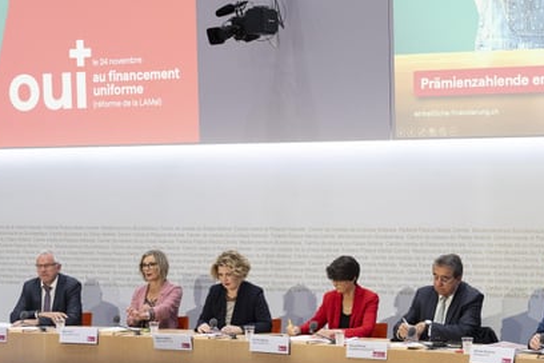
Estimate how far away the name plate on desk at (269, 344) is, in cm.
752.3
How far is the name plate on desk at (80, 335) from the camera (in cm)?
800.8
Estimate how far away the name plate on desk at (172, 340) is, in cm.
780.3
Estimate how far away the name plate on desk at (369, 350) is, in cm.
719.5
